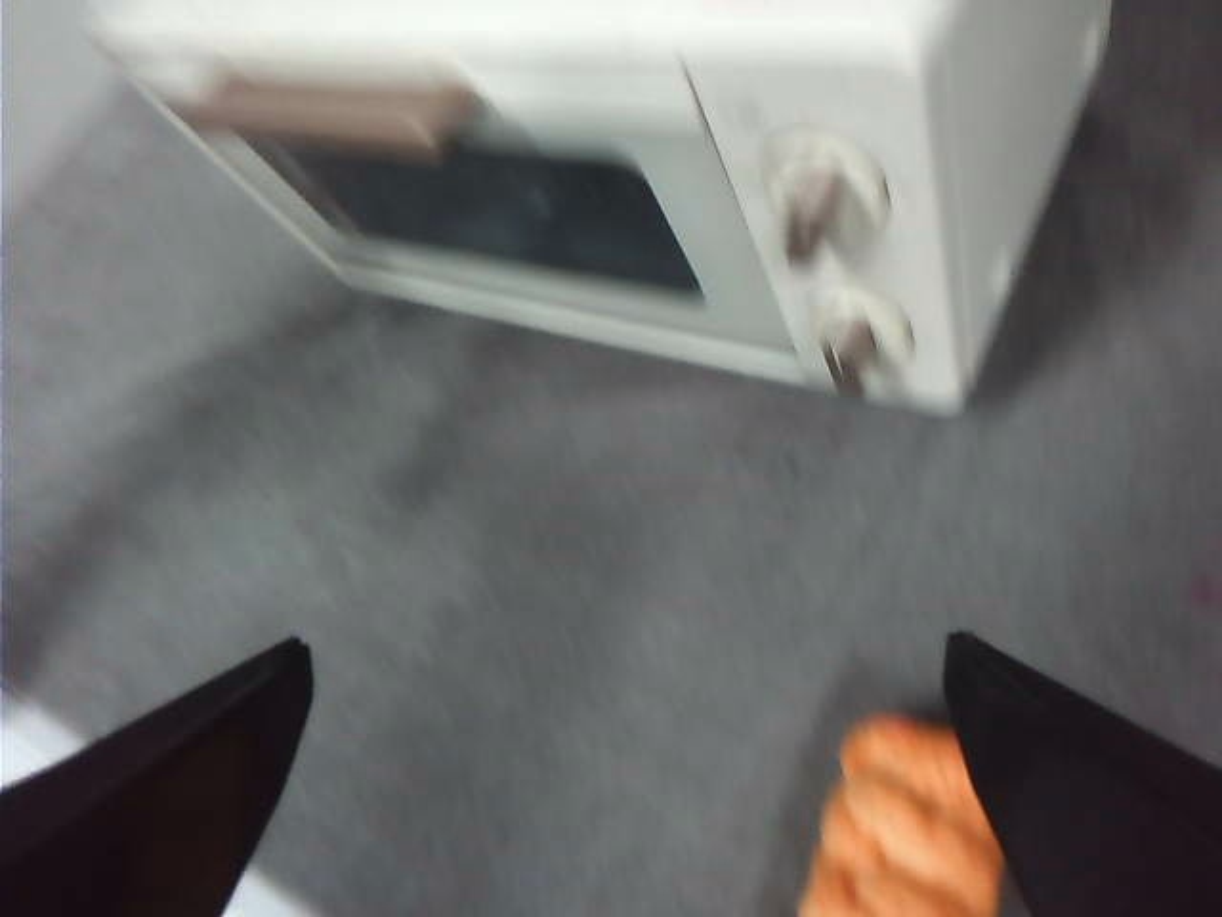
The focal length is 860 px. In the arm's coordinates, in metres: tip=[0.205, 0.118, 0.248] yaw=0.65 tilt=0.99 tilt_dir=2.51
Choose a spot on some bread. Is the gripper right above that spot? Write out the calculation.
Bread: pixel (909, 830)
Where the gripper would land: (868, 847)
Offset right in the picture ≈ 0.013 m
Offset up in the picture ≈ 0.004 m
Picture right, in the arm's axes = (cos(yaw), sin(yaw)) = (cos(0.65), sin(0.65)) = (0.796, 0.605)
Picture up, in the arm's axes = (-sin(yaw), cos(yaw)) = (-0.605, 0.796)
Move = offset right × picture right + offset up × picture up = 0.013 × (0.796, 0.605) + 0.004 × (-0.605, 0.796) = (0.008, 0.011) m
New position = tip + move = (0.205, 0.118) + (0.008, 0.011) = (0.213, 0.129) m
Length of the move = √(0.008² + 0.011²) = 0.014 m
Lined up (within 0.02 m)? 0.014 < 0.02, so yes
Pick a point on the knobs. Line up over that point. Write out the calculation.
Knobs: pixel (833, 191)
Where the gripper would land: (868, 847)
Offset right in the picture ≈ 0.034 m, after correcting for the viewing angle (in raw pixels, the point is left of the landing spot)
Offset up in the picture ≈ 0.152 m
Picture right, in the arm's axes = (cos(yaw), sin(yaw)) = (cos(0.65), sin(0.65)) = (0.796, 0.605)
Picture up, in the arm's axes = (-sin(yaw), cos(yaw)) = (-0.605, 0.796)
Move = offset right × picture right + offset up × picture up = 0.034 × (0.796, 0.605) + 0.152 × (-0.605, 0.796) = (-0.065, 0.142) m
New position = tip + move = (0.205, 0.118) + (-0.065, 0.142) = (0.140, 0.260) m
Length of the move = √((-0.065)² + 0.142²) = 0.156 m
Already lined up (within 0.02 m)? 0.156 ≥ 0.02, so no
